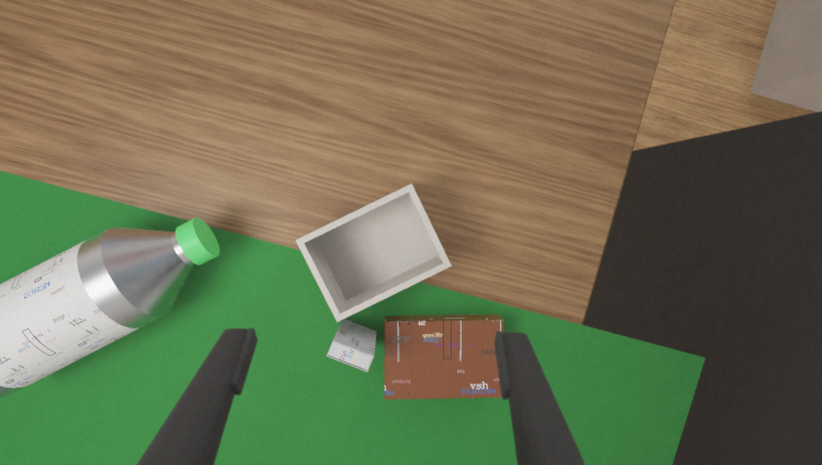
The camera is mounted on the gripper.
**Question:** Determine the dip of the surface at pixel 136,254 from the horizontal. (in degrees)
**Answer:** Roughly 38°.

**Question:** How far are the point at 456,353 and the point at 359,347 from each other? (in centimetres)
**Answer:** Roughly 8 centimeters.

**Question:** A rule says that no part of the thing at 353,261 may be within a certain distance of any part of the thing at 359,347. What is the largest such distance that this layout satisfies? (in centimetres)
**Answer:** Roughly 1 centimeter.

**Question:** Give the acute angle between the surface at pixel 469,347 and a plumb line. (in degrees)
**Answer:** Roughly 90°.

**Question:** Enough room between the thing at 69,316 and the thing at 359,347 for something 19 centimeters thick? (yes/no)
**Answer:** No.

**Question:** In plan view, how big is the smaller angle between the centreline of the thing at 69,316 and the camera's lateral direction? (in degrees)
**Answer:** Roughly 27°.

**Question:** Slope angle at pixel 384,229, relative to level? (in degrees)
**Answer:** Roughly 0°.

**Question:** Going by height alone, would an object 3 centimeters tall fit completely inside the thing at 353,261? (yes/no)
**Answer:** Yes.

